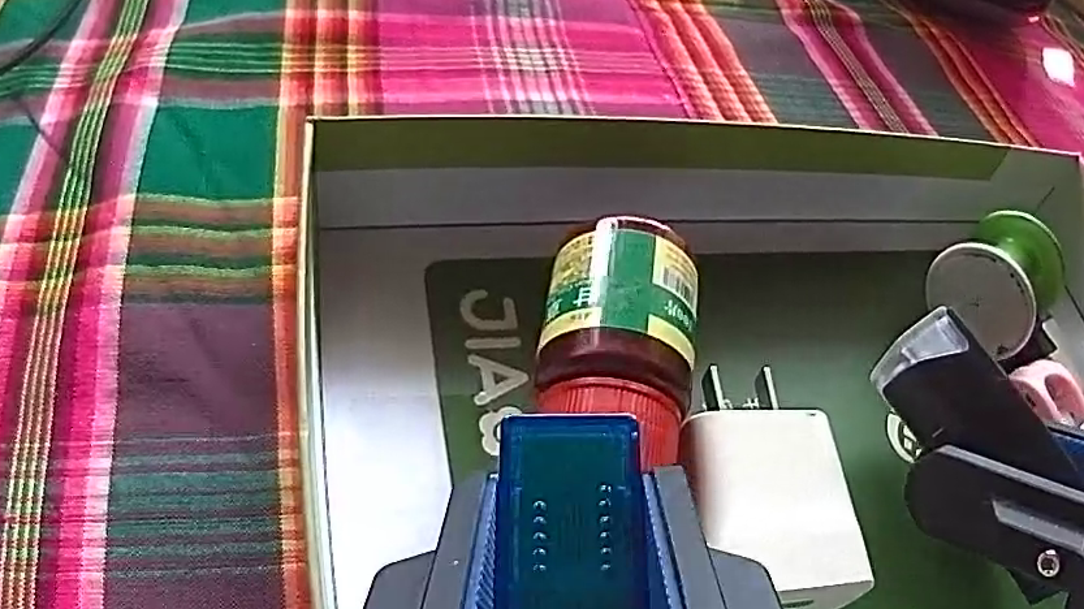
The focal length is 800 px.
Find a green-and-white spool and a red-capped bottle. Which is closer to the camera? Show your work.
Green-and-white spool: pixel (994, 288), depth ≈ 18.9 cm
Red-capped bottle: pixel (617, 320), depth ≈ 15.0 cm
Depths: 15.0 < 18.9
Answer: red-capped bottle
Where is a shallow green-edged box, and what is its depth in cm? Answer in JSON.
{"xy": [695, 147], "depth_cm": 19.5}
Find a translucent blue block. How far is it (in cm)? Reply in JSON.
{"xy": [571, 587], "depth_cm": 10.9}
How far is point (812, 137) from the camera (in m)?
0.200
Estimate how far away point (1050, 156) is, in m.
0.225
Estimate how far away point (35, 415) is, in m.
0.145
